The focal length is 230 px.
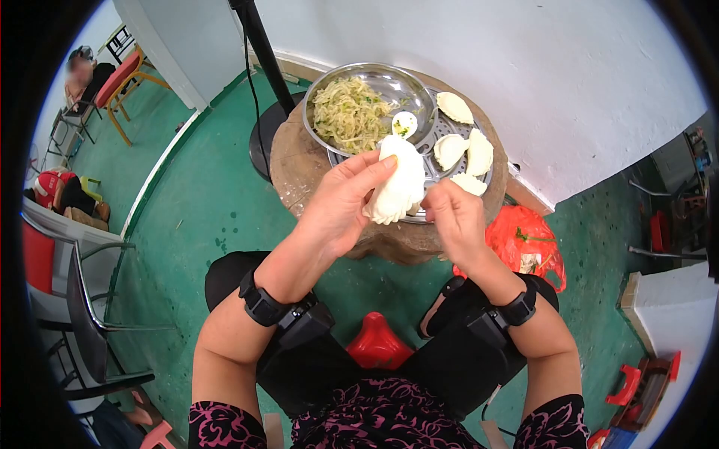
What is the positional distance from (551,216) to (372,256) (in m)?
0.810

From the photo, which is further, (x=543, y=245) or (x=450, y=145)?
(x=543, y=245)

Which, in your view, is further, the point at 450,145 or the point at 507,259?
the point at 507,259

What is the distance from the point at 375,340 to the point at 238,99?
3.703ft

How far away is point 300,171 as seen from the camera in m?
0.355

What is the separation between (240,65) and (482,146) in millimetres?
1110

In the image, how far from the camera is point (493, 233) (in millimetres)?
680

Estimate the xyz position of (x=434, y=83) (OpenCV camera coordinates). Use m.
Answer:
(0.135, -0.321, 0.435)

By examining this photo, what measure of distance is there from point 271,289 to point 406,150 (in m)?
0.185

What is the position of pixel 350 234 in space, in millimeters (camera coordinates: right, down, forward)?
(-23, 8, 218)

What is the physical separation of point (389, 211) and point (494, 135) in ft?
1.112

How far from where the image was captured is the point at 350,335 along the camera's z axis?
2.163 feet

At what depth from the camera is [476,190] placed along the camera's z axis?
354 millimetres

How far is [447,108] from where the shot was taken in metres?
0.385

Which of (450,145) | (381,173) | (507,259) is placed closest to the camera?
(381,173)

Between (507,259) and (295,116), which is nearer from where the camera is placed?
(295,116)

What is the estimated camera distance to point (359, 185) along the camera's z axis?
7.55 inches

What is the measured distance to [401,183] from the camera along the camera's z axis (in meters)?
0.208

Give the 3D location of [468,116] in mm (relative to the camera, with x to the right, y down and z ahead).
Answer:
(186, -216, 390)

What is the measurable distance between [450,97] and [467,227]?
1.046 ft

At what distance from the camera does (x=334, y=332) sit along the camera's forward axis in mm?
664

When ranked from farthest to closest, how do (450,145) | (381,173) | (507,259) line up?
(507,259) > (450,145) > (381,173)

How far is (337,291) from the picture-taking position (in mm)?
672
